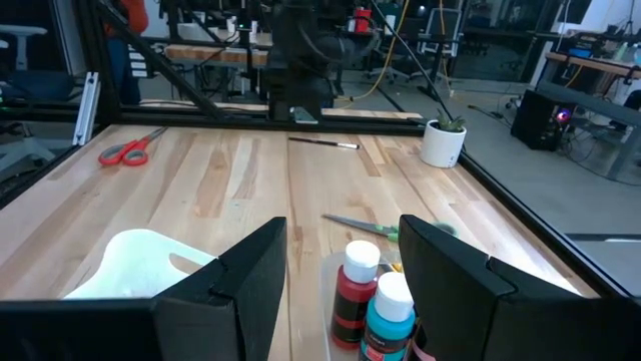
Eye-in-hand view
Depth estimate for the spot at 264,149, please. Report lengths in m.

0.638

Say the depth of the spot at 541,135. Report lengths in m.

3.112

I want to know how far the spot at 575,212 is from the camera. Report lengths in m.

2.221

Which sits further from the lens, the spot at 290,270 or the spot at 439,121?

spot at 439,121

